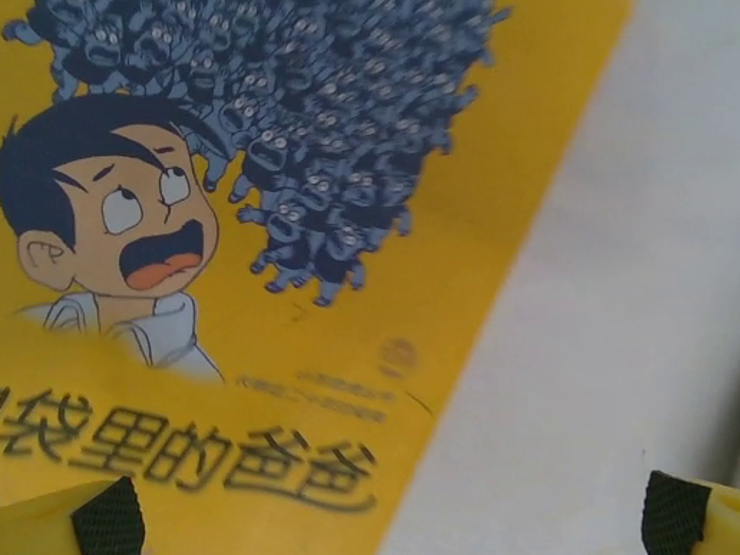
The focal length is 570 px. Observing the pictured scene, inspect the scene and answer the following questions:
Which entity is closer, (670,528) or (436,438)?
(670,528)

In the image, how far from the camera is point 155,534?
0.121 metres

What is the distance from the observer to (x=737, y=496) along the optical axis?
0.079 meters

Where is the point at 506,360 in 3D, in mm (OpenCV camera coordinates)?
(36, 22, 146)

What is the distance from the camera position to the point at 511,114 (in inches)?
5.13

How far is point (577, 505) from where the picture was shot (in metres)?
0.156

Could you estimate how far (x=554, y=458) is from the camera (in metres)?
0.152

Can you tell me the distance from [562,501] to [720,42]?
13.4cm

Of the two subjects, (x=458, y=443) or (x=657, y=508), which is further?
(x=458, y=443)

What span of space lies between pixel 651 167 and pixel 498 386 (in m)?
0.072

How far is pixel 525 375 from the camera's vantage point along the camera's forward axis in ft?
0.486

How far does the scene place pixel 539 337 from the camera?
14.8cm

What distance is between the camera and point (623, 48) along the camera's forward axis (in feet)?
0.476

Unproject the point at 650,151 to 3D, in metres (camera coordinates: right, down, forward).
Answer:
(0.075, -0.034, 0.150)

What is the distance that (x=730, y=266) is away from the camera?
15.6 cm

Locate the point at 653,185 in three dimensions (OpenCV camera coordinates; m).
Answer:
(0.077, -0.025, 0.151)

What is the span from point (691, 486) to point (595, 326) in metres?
0.074

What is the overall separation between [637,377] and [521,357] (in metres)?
0.037

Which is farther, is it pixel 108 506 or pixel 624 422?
pixel 624 422
